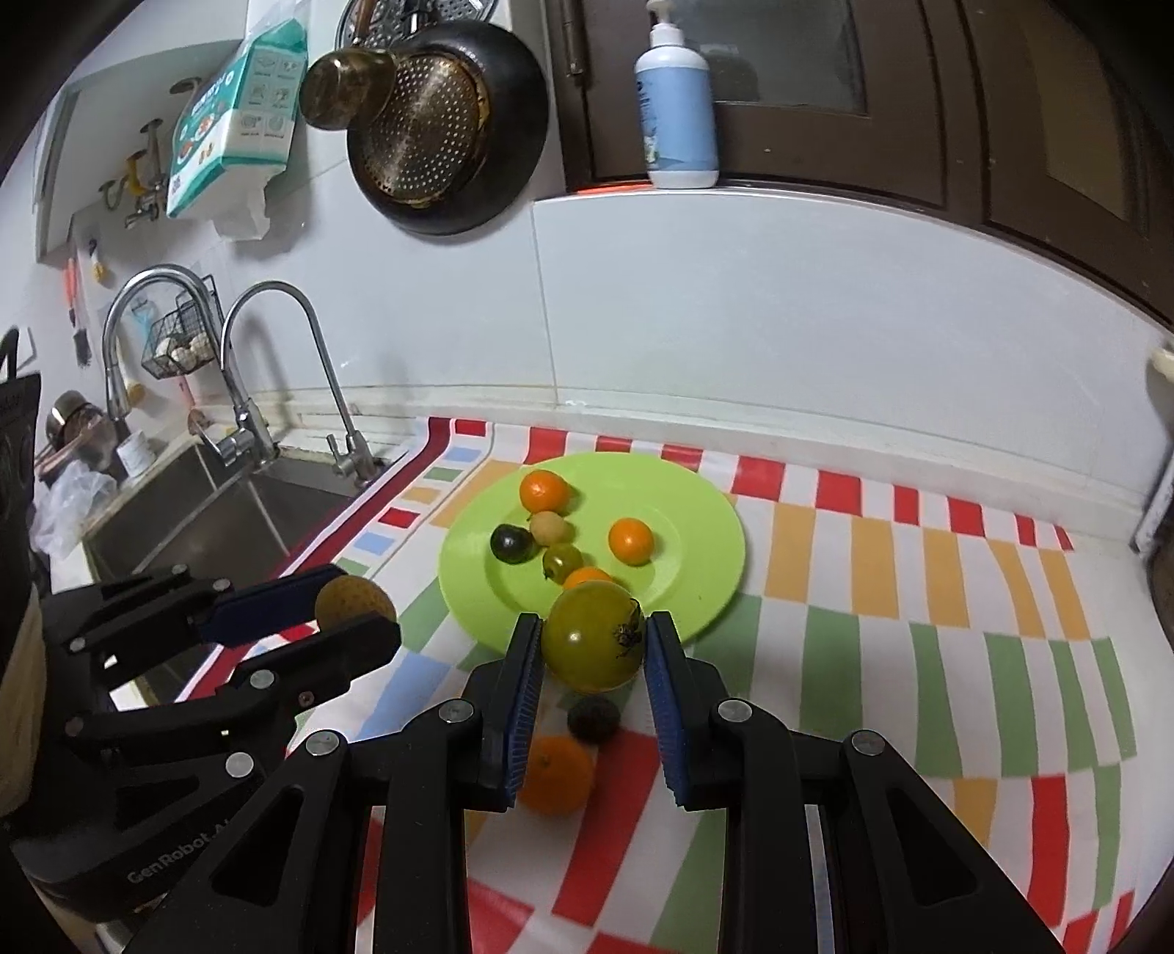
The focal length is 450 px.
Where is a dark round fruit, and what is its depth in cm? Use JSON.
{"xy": [593, 720], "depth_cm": 20.8}
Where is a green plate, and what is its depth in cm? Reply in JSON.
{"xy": [690, 577], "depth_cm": 29.0}
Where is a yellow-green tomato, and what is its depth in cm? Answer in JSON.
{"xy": [593, 630], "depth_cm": 10.6}
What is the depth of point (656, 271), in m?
0.333
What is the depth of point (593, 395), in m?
0.428
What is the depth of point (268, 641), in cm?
28.2
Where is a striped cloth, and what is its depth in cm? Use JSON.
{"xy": [931, 621], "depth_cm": 24.2}
